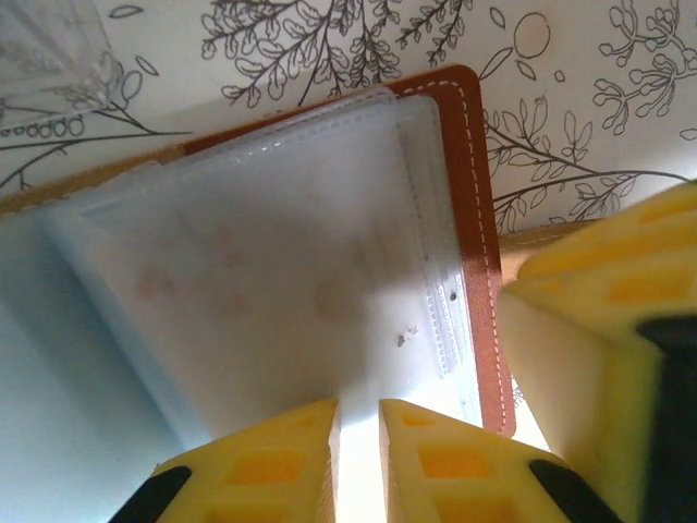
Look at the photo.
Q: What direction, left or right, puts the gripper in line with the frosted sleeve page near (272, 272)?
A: That's left.
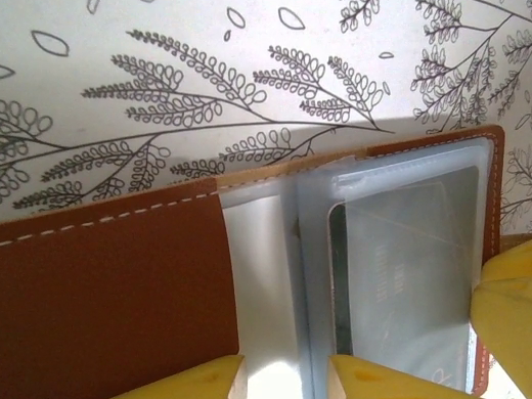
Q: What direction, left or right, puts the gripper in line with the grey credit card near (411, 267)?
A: That's right.
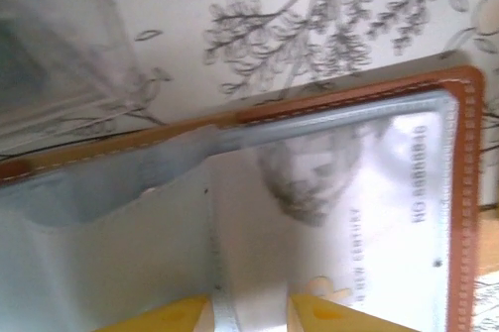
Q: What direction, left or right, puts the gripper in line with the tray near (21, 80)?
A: That's left.
